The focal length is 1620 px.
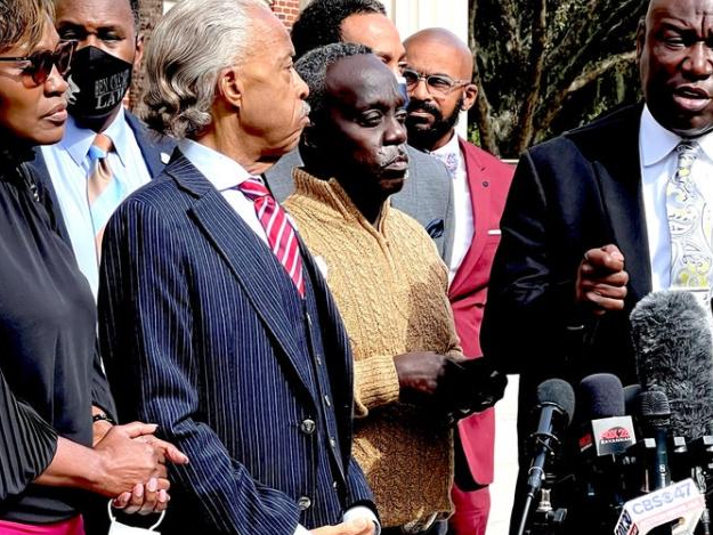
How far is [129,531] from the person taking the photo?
3.10 metres

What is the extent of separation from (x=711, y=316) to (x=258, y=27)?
1.30 meters

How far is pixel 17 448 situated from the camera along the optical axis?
9.78 feet

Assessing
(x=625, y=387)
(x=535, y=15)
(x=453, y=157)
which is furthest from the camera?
(x=535, y=15)

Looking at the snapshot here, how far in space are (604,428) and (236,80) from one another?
106 cm

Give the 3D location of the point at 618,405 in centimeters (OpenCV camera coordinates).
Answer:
(54, 29, 335)

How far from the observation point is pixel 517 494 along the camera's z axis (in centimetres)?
367

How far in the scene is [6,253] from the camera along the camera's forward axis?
3.05 metres

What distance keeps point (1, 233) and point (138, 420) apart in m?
0.46

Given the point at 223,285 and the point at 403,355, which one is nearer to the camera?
the point at 223,285

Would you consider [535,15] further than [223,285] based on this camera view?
Yes

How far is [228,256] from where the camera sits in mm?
3247

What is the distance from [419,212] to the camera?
5162mm

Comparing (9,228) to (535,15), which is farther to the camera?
(535,15)

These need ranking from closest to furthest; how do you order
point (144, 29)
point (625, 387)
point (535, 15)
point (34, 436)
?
1. point (34, 436)
2. point (625, 387)
3. point (144, 29)
4. point (535, 15)

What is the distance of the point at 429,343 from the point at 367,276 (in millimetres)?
276

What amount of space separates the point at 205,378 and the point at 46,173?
4.48 ft

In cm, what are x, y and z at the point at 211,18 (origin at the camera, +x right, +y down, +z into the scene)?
(-31, -53, 347)

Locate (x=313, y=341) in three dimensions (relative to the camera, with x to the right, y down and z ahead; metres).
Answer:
(-0.09, 0.15, 3.34)

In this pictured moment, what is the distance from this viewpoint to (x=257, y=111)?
3.44 metres

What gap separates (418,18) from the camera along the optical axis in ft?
42.8

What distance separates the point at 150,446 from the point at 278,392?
0.30 meters

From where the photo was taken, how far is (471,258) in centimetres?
553
